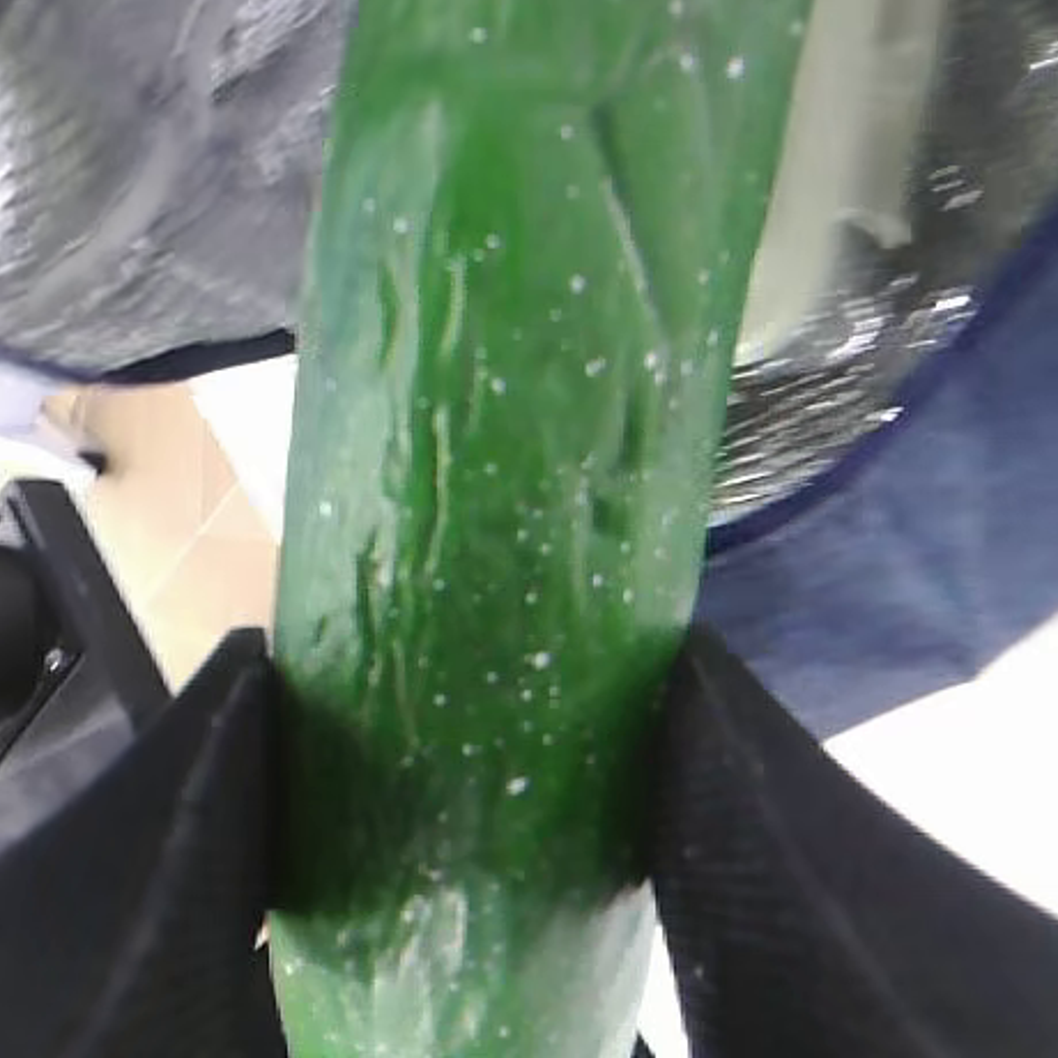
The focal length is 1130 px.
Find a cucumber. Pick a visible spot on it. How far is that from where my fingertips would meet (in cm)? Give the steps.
Where the fingertips would meet: pixel (463, 701), depth ≈ 12.1 cm
Cucumber: pixel (557, 136), depth ≈ 8.4 cm
Forward = object depth - fingertip depth = 8.4 - 12.1 = -3.7 cm
Right of the fingertips ≈ 0.7 cm
Down from the fingertips ≈ -5.0 cm
Straight-line distance = √(forward² + right² + down²) = √((-3.7)² + 0.7² + (-5.0)²) = 6.3 cm
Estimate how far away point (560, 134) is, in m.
0.084
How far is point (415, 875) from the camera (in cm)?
9.8
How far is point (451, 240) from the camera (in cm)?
8.6
